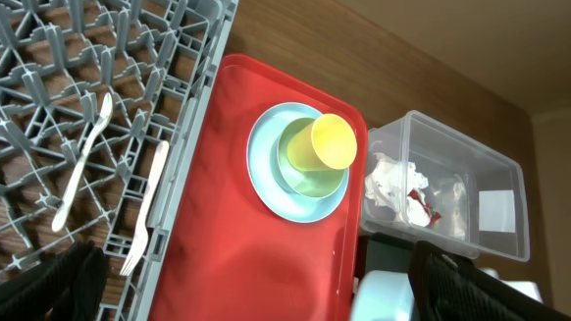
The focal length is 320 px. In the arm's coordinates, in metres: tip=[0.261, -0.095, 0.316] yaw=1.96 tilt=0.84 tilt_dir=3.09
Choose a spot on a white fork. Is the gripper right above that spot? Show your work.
White fork: at (140, 240)
Where the gripper would land: (139, 239)
Error right in the picture ≈ 0.001 m
Error up in the picture ≈ -0.001 m
Picture right, in the arm's axes = (cos(yaw), sin(yaw)) = (cos(1.96), sin(1.96)) = (-0.379, 0.925)
Picture up, in the arm's axes = (-sin(yaw), cos(yaw)) = (-0.925, -0.379)
Move = error right × picture right + error up × picture up = 0.001 × (-0.379, 0.925) + (-0.001) × (-0.925, -0.379) = (0.001, 0.001) m
Goal = tip + move = (0.261, -0.095) + (0.001, 0.001) = (0.262, -0.094) m
Distance to move = √(0.001² + 0.001²) = 0.001 m
Lined up (within 0.02 m)? 0.001 < 0.02, so yes
